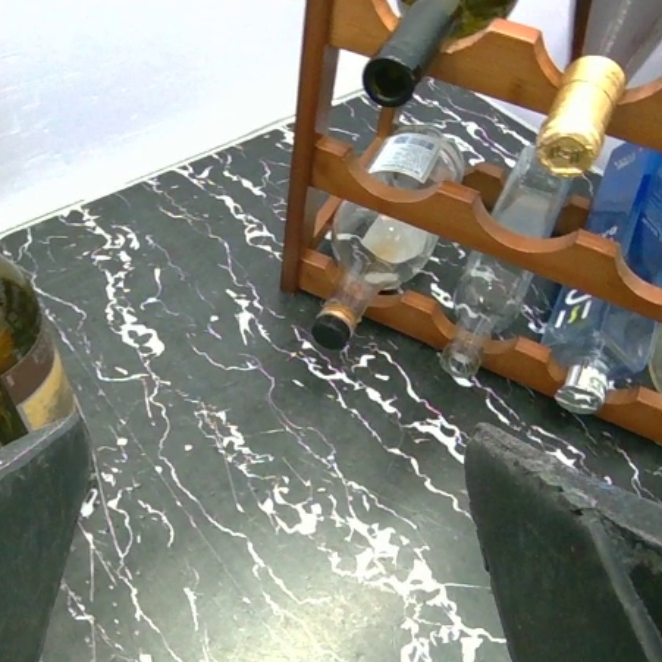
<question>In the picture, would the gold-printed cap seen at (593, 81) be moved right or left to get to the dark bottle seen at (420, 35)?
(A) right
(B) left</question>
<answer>B</answer>
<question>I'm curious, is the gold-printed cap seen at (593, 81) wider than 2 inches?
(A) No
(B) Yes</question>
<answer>A</answer>
